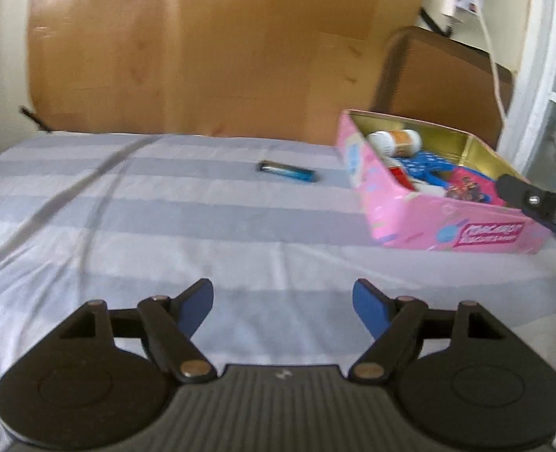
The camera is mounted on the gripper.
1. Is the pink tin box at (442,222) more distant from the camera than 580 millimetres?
no
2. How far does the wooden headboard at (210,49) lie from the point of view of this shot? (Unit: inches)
The depth is 15.3 inches.
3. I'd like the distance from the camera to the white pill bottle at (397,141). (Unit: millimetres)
It's roughly 432 millimetres from the lens.
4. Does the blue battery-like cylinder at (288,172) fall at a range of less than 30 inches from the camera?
yes
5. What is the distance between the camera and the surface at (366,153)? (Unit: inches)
Around 12.9 inches.
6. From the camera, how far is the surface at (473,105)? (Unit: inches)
About 18.0 inches.
